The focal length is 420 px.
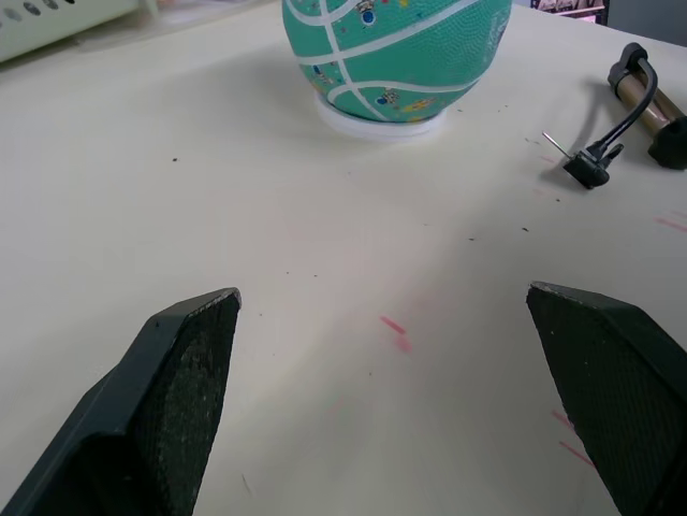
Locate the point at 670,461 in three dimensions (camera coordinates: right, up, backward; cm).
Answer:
(4.7, -2.9, -5.9)

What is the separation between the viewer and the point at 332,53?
0.903 ft

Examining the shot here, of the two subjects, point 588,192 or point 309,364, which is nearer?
point 309,364

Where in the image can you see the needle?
(554,143)

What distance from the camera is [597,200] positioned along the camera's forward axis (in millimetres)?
300

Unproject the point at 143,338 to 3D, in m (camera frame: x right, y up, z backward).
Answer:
(-0.033, -0.014, -0.068)

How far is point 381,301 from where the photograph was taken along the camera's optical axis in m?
0.214

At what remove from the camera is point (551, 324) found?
0.093 metres

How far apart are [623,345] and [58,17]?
50.2 centimetres

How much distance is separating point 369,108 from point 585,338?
0.866 ft

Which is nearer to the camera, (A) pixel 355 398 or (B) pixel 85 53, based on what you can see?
(A) pixel 355 398

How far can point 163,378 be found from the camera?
0.061m

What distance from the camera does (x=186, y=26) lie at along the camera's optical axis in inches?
19.52

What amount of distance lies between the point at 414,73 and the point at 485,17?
55 millimetres

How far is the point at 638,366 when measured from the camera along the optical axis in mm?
64

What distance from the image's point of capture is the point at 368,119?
334mm

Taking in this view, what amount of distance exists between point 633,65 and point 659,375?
0.469 m

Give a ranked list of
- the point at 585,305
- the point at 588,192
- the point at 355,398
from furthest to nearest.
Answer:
the point at 588,192, the point at 355,398, the point at 585,305
